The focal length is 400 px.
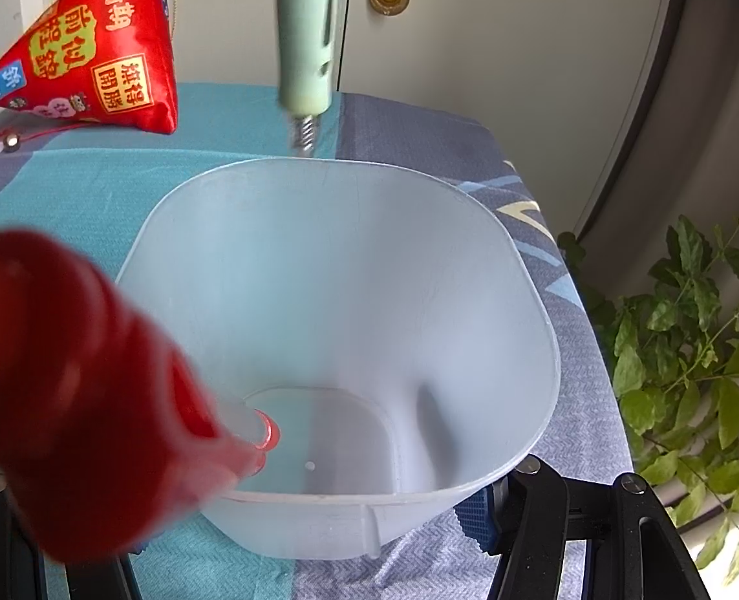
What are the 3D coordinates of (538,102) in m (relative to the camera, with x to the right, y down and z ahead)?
(0.291, -0.318, 0.563)

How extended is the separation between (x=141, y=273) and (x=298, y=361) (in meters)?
0.075

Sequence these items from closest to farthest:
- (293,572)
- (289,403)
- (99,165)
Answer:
(293,572)
(289,403)
(99,165)

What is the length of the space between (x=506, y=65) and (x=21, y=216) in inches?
25.16

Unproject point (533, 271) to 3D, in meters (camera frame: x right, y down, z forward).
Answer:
(0.097, -0.015, 0.222)

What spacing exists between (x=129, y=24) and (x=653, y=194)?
0.806 m

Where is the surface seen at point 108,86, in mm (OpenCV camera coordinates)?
(-195, -164, 225)

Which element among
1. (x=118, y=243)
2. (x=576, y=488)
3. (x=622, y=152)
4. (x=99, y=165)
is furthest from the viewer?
(x=622, y=152)

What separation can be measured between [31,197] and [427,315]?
266 millimetres

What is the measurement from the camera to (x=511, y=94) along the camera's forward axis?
21.87 inches

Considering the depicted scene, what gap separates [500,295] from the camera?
3.10 inches

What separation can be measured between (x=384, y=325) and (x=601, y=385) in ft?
0.433

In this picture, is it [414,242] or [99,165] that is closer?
[414,242]

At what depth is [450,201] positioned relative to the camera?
84mm

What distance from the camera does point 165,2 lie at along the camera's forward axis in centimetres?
24.5

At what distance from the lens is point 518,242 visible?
0.786ft

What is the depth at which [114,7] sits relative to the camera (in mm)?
196

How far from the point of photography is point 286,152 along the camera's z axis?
27.0 centimetres

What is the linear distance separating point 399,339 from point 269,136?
23.3 centimetres

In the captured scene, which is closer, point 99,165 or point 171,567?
point 171,567

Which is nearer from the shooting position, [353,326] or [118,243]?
[353,326]

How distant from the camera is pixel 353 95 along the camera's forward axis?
37.7 centimetres

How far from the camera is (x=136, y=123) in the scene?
26.0 centimetres
